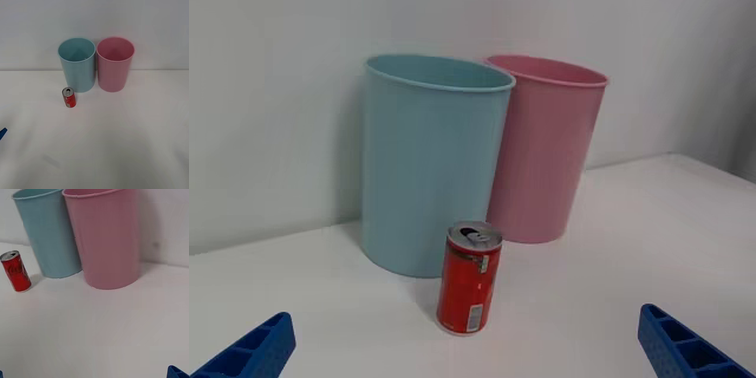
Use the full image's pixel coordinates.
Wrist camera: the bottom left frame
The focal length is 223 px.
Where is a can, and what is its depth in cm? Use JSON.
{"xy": [16, 271], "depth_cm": 57.3}
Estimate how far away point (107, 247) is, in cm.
48.3
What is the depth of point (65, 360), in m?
0.404
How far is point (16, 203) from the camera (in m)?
0.530
